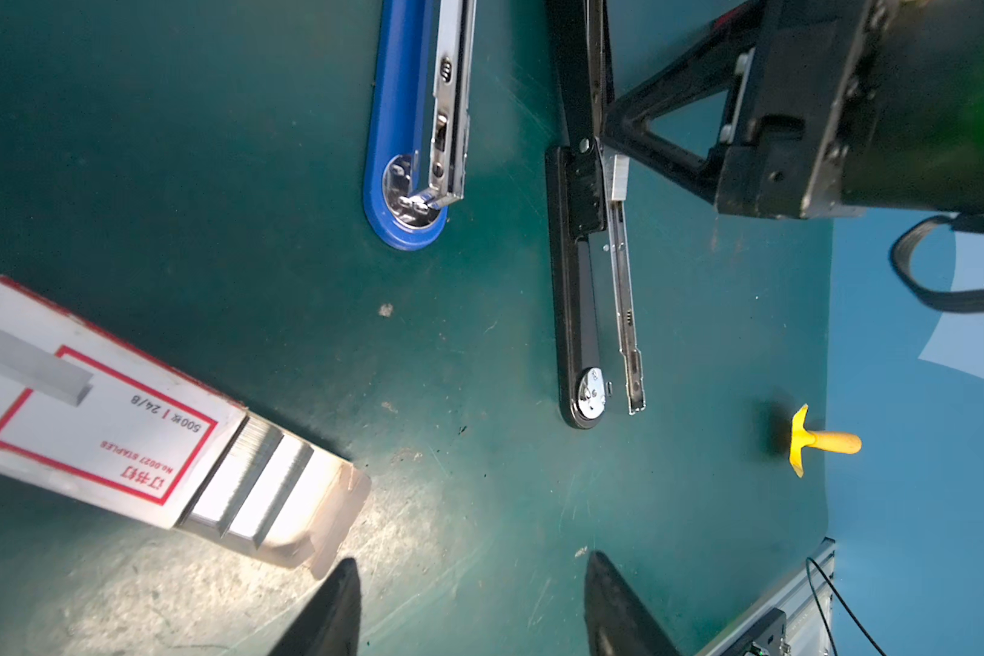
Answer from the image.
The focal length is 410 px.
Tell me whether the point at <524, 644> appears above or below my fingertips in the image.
below

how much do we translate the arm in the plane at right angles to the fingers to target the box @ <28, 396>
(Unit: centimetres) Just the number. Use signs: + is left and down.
11.2, -2.7

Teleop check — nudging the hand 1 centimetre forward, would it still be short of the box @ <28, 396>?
yes

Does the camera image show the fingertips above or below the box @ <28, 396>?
below

